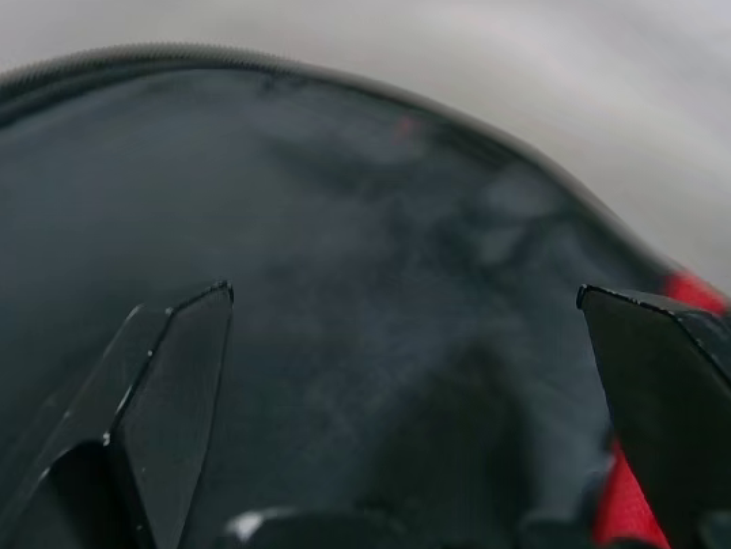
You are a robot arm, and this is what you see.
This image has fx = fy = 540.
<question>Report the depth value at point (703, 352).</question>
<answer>2.6 inches</answer>
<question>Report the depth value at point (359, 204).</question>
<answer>5.7 inches</answer>
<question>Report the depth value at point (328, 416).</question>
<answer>4.1 inches</answer>
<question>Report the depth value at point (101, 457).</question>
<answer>2.2 inches</answer>
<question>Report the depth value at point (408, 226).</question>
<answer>5.6 inches</answer>
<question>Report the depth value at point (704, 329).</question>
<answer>2.8 inches</answer>
